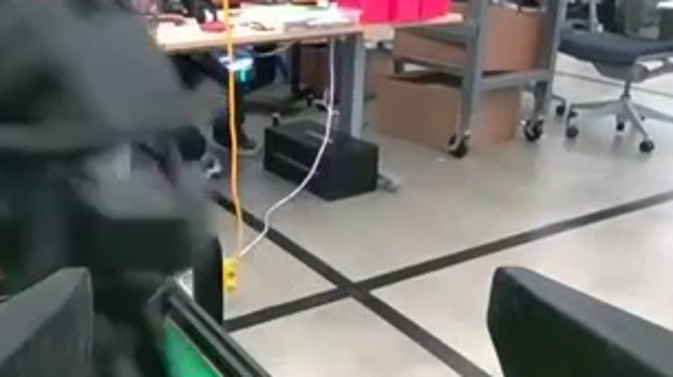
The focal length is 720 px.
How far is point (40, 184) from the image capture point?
0.987 ft

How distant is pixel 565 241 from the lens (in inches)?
114.51

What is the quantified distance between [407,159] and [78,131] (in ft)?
11.48

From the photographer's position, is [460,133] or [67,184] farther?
[460,133]

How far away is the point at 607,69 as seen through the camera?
3.89 m

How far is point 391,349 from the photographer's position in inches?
83.60

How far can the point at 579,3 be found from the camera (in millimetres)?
4113

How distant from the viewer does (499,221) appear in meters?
3.05

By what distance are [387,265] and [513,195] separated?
97.8cm

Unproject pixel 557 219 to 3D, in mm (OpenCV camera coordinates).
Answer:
(885, 125, 3108)

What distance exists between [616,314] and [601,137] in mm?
4347

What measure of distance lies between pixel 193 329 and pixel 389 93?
350.4cm

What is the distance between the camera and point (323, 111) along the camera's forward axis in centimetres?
422.6

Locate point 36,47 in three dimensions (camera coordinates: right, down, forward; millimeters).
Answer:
(-114, -54, 255)

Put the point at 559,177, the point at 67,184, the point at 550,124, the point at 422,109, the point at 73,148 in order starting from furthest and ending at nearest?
the point at 550,124 → the point at 422,109 → the point at 559,177 → the point at 67,184 → the point at 73,148

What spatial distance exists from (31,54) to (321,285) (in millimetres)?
2219

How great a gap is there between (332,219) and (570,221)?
97.2 cm

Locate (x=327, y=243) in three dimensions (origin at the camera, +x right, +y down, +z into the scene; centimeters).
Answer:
(-4.5, 20.9, 275.8)

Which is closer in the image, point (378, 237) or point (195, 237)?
point (195, 237)

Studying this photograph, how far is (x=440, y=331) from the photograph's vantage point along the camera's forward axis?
2.23 m

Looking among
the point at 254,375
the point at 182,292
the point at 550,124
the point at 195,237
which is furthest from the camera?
the point at 550,124

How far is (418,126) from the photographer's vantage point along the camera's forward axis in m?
3.93

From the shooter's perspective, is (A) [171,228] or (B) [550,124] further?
(B) [550,124]
